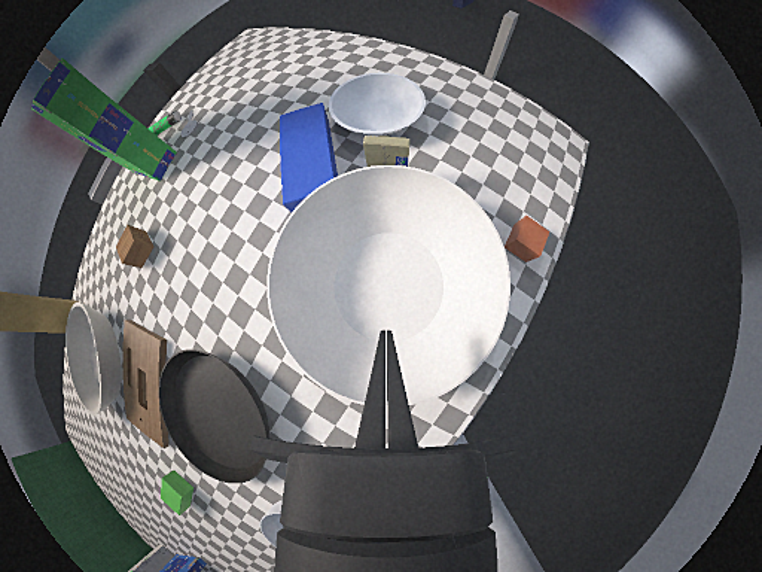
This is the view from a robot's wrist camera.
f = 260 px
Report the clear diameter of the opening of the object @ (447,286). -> 14.4 cm
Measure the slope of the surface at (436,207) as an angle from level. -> 48°
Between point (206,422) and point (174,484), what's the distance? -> 11.4 cm
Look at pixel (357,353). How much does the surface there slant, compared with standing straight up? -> 49°
